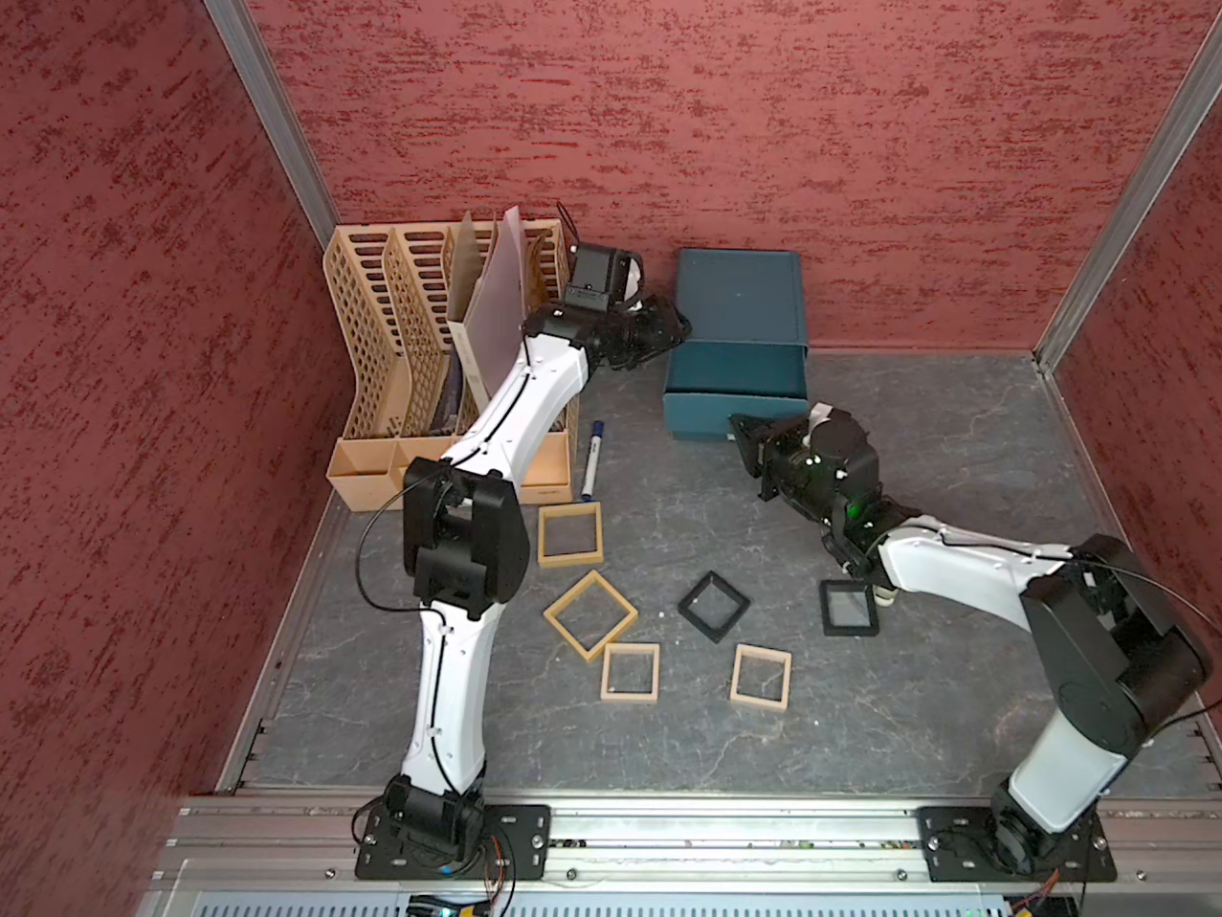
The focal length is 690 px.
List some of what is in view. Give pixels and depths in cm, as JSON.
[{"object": "yellow brooch box", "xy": [566, 535], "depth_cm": 100.5}, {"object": "yellow brooch box diamond", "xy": [589, 613], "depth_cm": 92.9}, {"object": "brown cardboard divider", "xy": [465, 260], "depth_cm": 96.9}, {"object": "pink folder", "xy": [499, 299], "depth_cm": 94.0}, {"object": "tan plastic file organizer", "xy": [415, 392], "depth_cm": 106.6}, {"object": "aluminium mounting rail", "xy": [619, 850], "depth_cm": 76.7}]
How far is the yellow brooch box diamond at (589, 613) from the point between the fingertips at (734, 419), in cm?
32.5
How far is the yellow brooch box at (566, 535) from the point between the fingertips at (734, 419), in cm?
31.2
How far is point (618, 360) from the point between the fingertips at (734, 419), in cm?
16.8
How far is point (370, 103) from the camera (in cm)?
92.6
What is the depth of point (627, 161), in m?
0.986
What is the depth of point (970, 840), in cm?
75.4
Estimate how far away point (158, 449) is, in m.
0.735
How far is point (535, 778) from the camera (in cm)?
80.2
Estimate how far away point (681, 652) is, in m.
0.897
